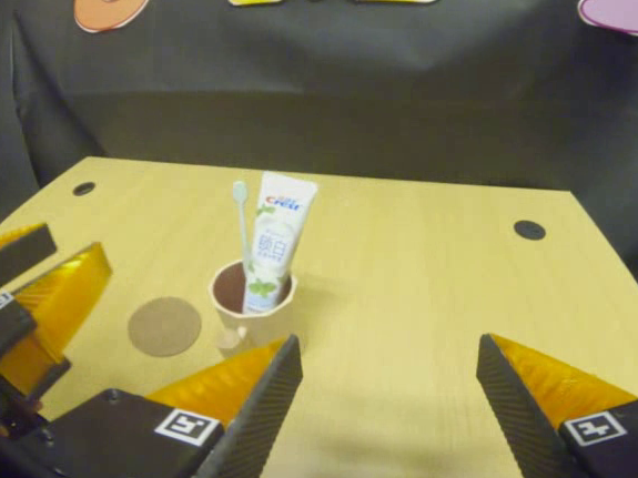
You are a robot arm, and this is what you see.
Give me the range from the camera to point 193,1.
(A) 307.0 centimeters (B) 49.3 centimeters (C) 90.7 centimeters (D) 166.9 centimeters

B

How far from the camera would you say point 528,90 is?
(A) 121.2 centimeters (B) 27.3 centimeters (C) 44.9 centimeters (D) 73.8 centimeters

C

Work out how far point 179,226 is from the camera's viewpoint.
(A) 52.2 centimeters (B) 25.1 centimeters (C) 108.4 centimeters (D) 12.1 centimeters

A

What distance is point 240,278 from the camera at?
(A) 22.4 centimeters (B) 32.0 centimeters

B

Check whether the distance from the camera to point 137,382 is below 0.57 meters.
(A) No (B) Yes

B

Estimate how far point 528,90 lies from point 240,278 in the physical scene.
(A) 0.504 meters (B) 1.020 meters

A

